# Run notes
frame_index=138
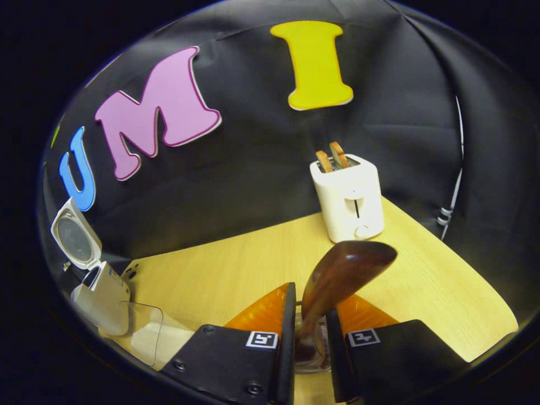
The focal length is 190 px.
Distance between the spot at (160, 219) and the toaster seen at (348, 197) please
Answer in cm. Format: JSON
{"answer_cm": 54.4}
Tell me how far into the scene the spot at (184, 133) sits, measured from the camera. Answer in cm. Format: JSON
{"answer_cm": 35.6}
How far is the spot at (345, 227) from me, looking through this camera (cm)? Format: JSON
{"answer_cm": 31.1}
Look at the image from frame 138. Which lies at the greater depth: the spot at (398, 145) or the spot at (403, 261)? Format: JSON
{"answer": "spot at (398, 145)"}
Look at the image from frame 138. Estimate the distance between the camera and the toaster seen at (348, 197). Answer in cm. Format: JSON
{"answer_cm": 28.0}
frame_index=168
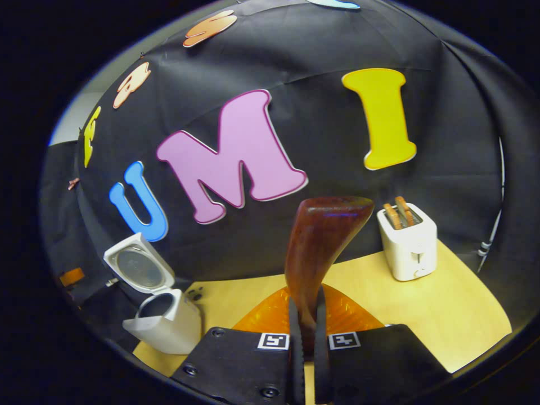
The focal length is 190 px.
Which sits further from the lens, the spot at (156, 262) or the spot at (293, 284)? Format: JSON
{"answer": "spot at (156, 262)"}
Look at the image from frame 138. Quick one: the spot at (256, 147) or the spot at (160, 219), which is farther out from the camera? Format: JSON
{"answer": "spot at (160, 219)"}
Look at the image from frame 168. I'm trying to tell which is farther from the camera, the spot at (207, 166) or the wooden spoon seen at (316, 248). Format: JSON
{"answer": "spot at (207, 166)"}
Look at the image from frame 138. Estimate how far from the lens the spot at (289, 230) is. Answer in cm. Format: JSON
{"answer_cm": 49.0}
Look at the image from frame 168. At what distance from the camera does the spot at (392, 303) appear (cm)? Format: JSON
{"answer_cm": 28.9}
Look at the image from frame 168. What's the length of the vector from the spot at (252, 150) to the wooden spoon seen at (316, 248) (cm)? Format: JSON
{"answer_cm": 37.9}
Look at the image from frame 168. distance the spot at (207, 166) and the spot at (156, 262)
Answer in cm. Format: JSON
{"answer_cm": 39.2}
